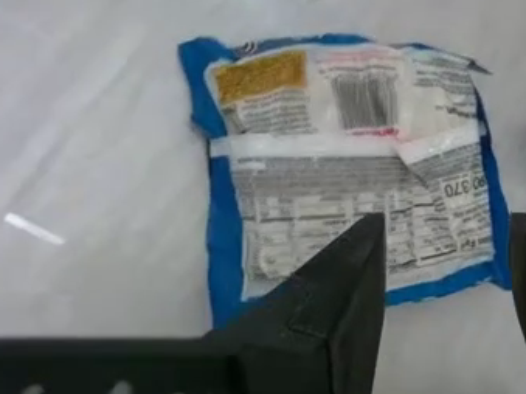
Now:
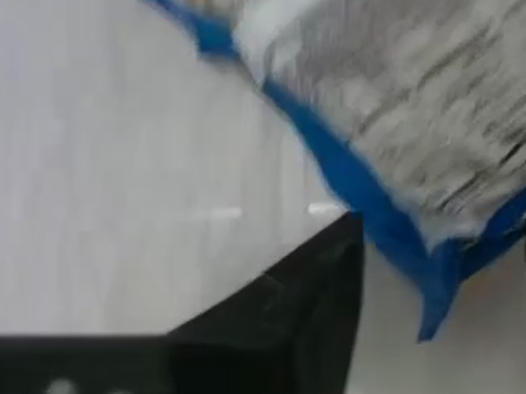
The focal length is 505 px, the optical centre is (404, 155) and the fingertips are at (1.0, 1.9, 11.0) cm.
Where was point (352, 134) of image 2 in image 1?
[254, 218]
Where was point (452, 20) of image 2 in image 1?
[330, 201]
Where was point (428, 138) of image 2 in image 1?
[288, 245]
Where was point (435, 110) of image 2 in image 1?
[297, 234]
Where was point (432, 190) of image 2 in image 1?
[271, 268]
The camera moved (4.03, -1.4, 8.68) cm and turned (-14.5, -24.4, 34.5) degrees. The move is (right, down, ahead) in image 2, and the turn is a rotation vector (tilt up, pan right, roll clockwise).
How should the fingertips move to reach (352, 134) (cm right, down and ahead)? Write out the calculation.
In image 1: (254, 218)
Lens distortion: small
With the camera's turn undone = (254, 218) rotated by (14.5, 24.4, -34.5) degrees = (485, 104)
Shift in x = 485 − 352 = 133 px
Pixels from centre = 485 − 404 = 81 px
Depth = (focal length × move right − pixels from centre × move ahead) ÷ shift = (505 × 4.03 − 81 × 8.68) ÷ 133 = (2035.15 − 703.08) ÷ 133 = 1332.07 ÷ 133 = 10.0 cm
Right of the camera = (x − centre x) × depth ÷ focal length = (352 − 404) × 10.0 ÷ 505 = -1.0 cm
Down from the camera = (y − centre y) × depth ÷ focal length = (134 − 155) × 10.0 ÷ 505 = -0.4 cm
Offset = (right, down, depth) − fingertips = (-1.0, -0.4, 10.0) − (1.0, 1.9, 11.0) = (-2.0, -2.3, -1.0) cm
Between the fingers? no
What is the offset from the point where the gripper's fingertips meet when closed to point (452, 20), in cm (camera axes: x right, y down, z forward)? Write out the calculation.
In image 1: (330, 201)
Lens distortion: small
With the camera's turn undone = (330, 201) rotated by (14.5, 24.4, -34.5) degrees = (539, 47)
Shift in x = 539 − 452 = 87 px
Pixels from centre = 539 − 404 = 135 px
Depth = (focal length × move right − pixels from centre × move ahead) ÷ shift = (505 × 4.03 − 135 × 8.68) ÷ 87 = (2035.15 − 1171.8) ÷ 87 = 863.35 ÷ 87 = 9.9 cm
Right of the camera = (x − centre x) × depth ÷ focal length = (452 − 404) × 9.9 ÷ 505 = 0.9 cm
Down from the camera = (y − centre y) × depth ÷ focal length = (20 − 155) × 9.9 ÷ 505 = -2.6 cm
Offset = (right, down, depth) − fingertips = (0.9, -2.6, 9.9) − (1.0, 1.9, 11.0) = (-0.1, -4.5, -1.1) cm
Between the fingers? no
